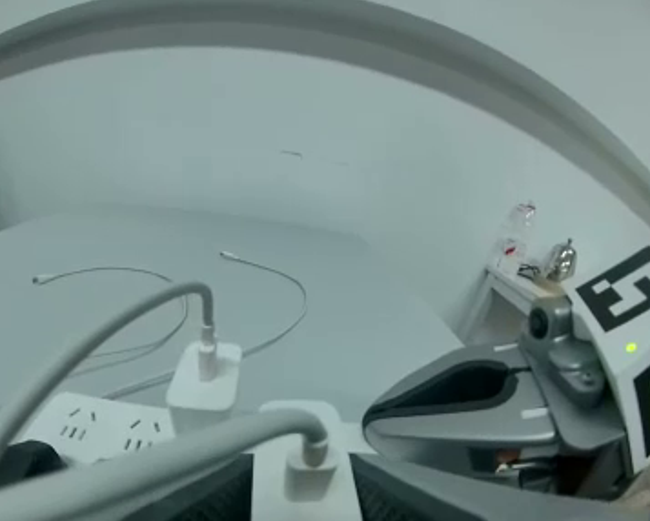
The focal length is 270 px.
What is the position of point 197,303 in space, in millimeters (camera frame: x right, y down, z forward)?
(-166, 51, 332)

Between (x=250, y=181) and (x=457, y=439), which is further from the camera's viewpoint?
(x=250, y=181)

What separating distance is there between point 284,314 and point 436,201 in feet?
2.942

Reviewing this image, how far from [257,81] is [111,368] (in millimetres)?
1044

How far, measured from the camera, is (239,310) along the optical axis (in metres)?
0.340

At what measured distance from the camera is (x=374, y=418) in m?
0.145

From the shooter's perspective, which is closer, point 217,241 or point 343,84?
point 217,241

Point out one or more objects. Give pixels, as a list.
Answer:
- white charger (308, 518)

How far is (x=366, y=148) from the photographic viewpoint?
100.0cm

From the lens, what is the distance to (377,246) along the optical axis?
109.5cm

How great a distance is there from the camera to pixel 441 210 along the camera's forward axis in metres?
1.063

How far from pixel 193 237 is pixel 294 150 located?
55.0 centimetres

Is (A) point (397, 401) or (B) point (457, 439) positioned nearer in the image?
(B) point (457, 439)

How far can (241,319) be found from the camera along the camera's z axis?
320 mm

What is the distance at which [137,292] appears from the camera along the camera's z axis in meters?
0.326

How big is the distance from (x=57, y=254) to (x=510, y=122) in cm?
144.4

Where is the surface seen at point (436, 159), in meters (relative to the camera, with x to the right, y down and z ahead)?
(0.411, -0.385, 1.012)

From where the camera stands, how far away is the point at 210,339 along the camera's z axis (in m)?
0.097
